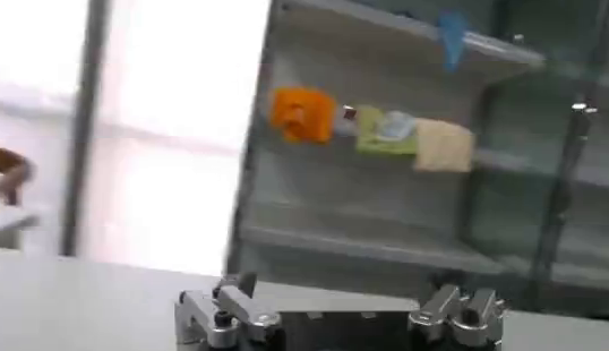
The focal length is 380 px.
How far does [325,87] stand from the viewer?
58.29 inches

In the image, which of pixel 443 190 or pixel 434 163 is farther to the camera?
pixel 443 190

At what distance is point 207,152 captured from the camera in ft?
5.305

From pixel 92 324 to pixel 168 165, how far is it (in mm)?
1305

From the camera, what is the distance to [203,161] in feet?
5.311

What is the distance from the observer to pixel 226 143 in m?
1.616

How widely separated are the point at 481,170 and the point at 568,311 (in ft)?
2.372

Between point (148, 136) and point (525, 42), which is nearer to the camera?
point (525, 42)

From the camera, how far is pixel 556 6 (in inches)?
49.16

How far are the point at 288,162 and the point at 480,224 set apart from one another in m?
0.771

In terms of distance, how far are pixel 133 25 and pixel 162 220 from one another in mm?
816

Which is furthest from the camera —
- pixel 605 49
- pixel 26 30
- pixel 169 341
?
pixel 26 30

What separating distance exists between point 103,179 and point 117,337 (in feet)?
4.624

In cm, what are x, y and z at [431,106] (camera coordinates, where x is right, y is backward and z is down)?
(53.3, -155.8, -28.6)

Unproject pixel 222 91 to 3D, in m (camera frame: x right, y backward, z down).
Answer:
(-0.346, -1.596, -0.355)

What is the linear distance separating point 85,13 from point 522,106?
1.706 m

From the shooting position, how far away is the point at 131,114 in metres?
1.584

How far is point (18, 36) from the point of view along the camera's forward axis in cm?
149.9

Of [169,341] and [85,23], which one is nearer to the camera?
[169,341]

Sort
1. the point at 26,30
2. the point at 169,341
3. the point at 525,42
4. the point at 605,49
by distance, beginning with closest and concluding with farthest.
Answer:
1. the point at 169,341
2. the point at 605,49
3. the point at 525,42
4. the point at 26,30

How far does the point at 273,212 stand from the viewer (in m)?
1.310

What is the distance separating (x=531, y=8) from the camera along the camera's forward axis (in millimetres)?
1325

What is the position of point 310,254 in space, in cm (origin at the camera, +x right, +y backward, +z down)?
(2.5, -146.7, 31.1)
